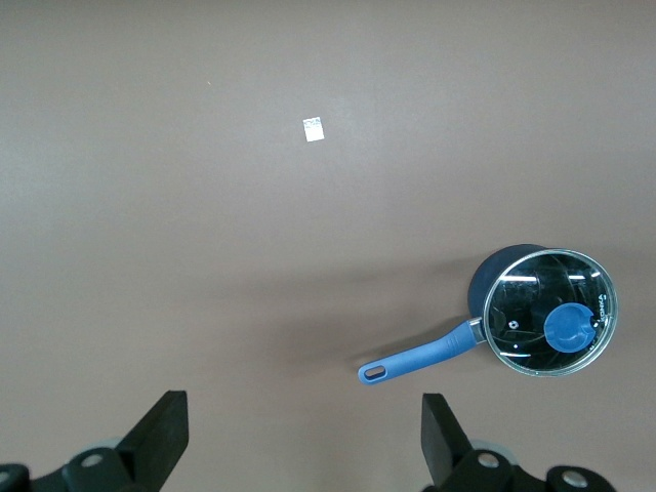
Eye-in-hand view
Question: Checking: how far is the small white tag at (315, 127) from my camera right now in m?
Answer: About 0.557 metres.

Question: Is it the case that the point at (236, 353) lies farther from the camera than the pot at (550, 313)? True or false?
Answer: True.

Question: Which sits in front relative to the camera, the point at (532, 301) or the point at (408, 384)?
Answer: The point at (532, 301).

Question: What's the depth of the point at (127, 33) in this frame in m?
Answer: About 0.543 metres.

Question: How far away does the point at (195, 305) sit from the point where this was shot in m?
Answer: About 0.602 metres.

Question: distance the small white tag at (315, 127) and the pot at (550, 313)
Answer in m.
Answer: About 0.385 metres.

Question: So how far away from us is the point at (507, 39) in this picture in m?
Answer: About 0.533 metres.

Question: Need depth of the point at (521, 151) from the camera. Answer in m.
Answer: About 0.555 metres.

